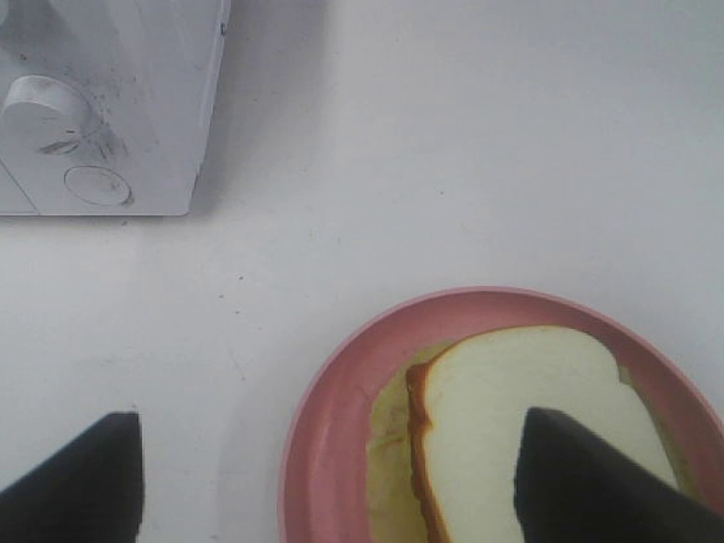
Query: What's the distance from the claw tips to the round button at (93, 183)?
Result: approx. 0.297 m
